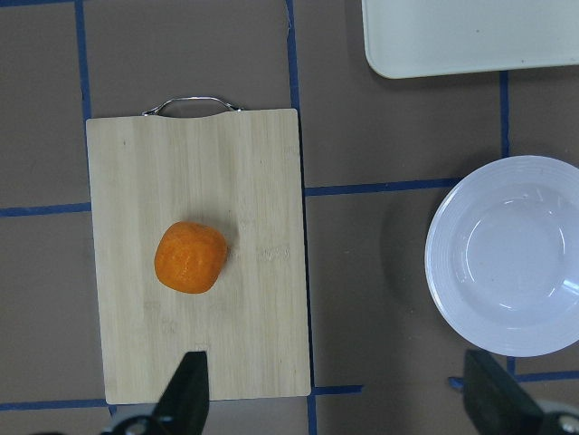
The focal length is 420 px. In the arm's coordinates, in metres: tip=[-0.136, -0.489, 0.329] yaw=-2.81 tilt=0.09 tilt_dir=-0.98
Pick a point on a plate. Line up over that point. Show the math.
Plate: pixel (501, 256)
Going straight down, the gripper lands at: (311, 259)
Error right in the picture: about 0.225 m
Error up in the picture: about 0.001 m
Picture right, in the arm's axes = (cos(yaw), sin(yaw)) = (cos(-2.81), sin(-2.81)) = (-0.946, -0.326)
Picture up, in the arm's axes = (-sin(yaw), cos(yaw)) = (0.326, -0.946)
Move = error right * picture right + error up * picture up = 0.225 * (-0.946, -0.326) + 0.001 * (0.326, -0.946) = (-0.213, -0.074) m
Goal = tip + move = (-0.136, -0.489) + (-0.213, -0.074) = (-0.349, -0.563) m
Length of the move = sqrt((-0.213)^2 + (-0.074)^2) = 0.225 m
Lined up before the move (within 0.02 m)? 0.225 >= 0.02, so no
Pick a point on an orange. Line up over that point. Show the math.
Orange: pixel (192, 251)
Going straight down, the gripper lands at: (311, 259)
Error right in the picture: about -0.125 m
Error up in the picture: about 0.020 m
Picture right, in the arm's axes = (cos(yaw), sin(yaw)) = (cos(-2.81), sin(-2.81)) = (-0.946, -0.326)
Picture up, in the arm's axes = (-sin(yaw), cos(yaw)) = (0.326, -0.946)
Move = error right * picture right + error up * picture up = -0.125 * (-0.946, -0.326) + 0.020 * (0.326, -0.946) = (0.125, 0.022) m
Goal = tip + move = (-0.136, -0.489) + (0.125, 0.022) = (-0.011, -0.467) m
Length of the move = sqrt(0.125^2 + 0.022^2) = 0.127 m
Lined up before the move (within 0.02 m)? 0.127 >= 0.02, so no
